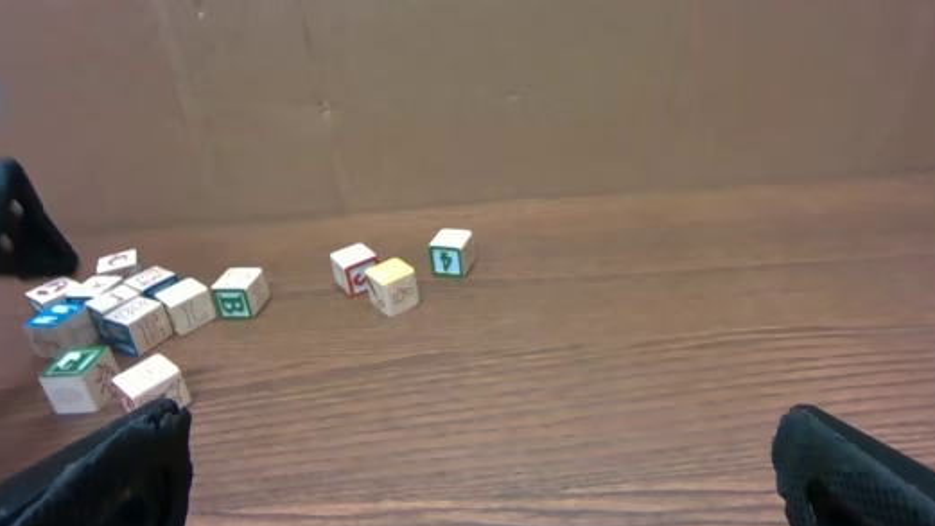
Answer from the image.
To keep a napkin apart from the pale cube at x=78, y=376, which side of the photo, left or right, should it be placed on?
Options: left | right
right
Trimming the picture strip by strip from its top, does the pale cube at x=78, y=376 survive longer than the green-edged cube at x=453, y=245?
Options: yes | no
yes
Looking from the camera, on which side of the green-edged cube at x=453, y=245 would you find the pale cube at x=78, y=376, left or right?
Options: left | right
left
